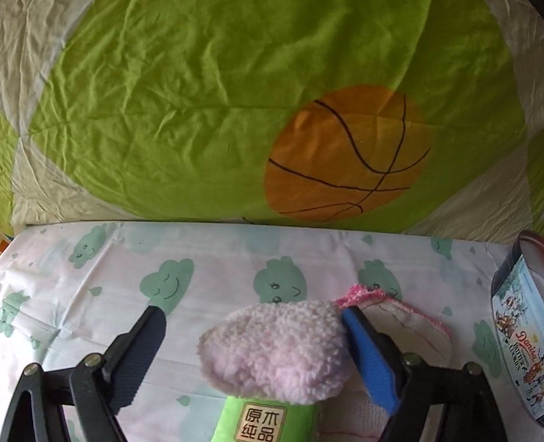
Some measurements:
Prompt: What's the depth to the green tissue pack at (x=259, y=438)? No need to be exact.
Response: approx. 8 cm

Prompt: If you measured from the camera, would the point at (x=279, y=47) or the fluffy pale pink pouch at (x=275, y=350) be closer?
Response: the fluffy pale pink pouch at (x=275, y=350)

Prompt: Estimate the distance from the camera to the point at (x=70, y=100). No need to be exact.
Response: approx. 13 cm

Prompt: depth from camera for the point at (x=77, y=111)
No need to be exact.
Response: approx. 14 cm

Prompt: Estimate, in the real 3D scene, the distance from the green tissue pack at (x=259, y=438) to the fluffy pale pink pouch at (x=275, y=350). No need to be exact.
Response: approx. 5 cm

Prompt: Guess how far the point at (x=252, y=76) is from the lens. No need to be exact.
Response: approx. 14 cm

